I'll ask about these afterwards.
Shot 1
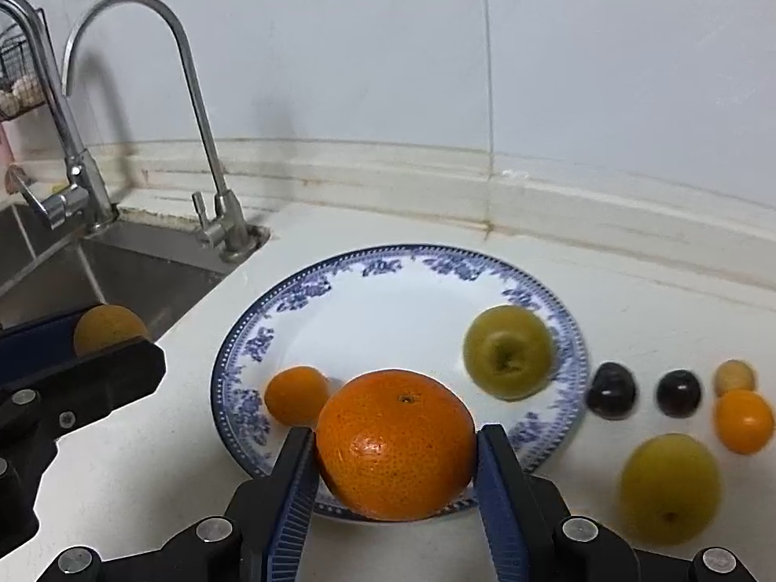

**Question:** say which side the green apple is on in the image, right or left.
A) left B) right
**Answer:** B

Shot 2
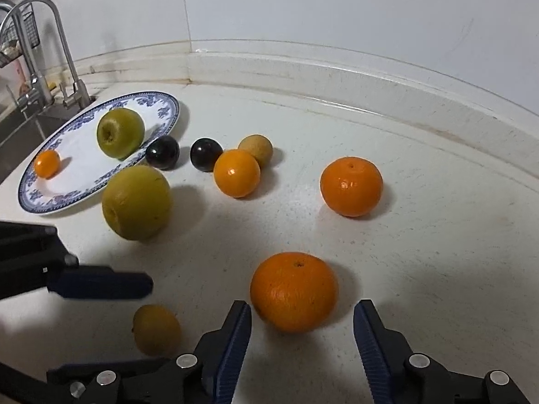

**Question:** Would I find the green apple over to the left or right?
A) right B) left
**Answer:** B

